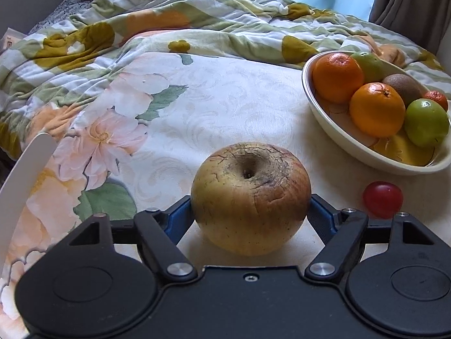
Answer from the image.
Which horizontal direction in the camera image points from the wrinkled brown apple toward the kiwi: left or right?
right
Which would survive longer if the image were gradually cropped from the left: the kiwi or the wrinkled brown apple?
the kiwi
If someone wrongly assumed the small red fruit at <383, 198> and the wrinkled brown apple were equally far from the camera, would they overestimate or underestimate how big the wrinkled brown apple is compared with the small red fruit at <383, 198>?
overestimate
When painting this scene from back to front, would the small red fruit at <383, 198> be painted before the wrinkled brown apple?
yes
